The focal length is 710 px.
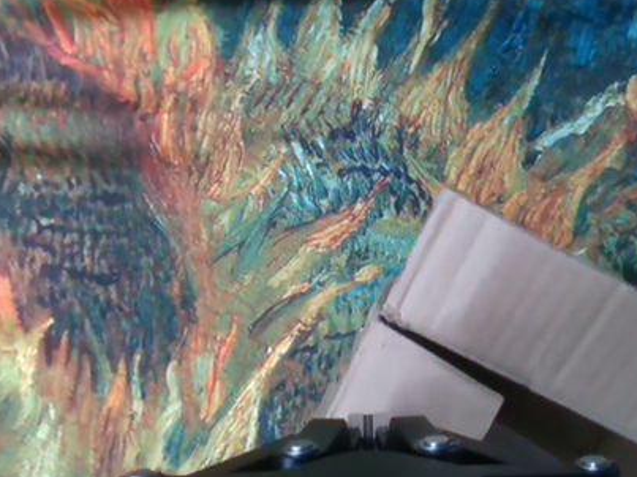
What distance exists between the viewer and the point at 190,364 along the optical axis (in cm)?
42.9

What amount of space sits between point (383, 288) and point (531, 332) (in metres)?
0.161

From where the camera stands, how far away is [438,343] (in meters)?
0.267

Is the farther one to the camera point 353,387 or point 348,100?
point 348,100

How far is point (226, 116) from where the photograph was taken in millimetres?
409

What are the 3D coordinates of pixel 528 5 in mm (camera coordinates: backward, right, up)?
(-388, 117, 129)

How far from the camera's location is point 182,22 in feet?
1.353

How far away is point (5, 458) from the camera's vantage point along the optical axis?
44.7cm

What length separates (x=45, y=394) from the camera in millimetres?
441

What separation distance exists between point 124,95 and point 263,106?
80 mm

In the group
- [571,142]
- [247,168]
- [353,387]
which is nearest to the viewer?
[353,387]

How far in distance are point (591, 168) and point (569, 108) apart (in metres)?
0.036

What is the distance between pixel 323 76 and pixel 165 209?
4.69 inches

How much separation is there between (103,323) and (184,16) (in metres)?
0.183

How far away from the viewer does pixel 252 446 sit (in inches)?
16.86

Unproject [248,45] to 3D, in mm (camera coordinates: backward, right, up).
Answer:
(-410, -39, 110)

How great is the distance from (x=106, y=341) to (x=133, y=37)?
0.177m

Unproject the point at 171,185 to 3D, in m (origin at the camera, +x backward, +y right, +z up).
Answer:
(-0.422, -0.084, 0.031)

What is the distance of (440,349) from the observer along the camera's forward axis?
0.270 meters

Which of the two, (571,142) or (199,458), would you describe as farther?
(199,458)

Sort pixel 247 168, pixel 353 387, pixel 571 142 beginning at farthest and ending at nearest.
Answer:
1. pixel 247 168
2. pixel 571 142
3. pixel 353 387

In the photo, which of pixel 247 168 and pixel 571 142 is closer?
pixel 571 142

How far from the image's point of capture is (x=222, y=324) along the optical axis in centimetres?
42.5
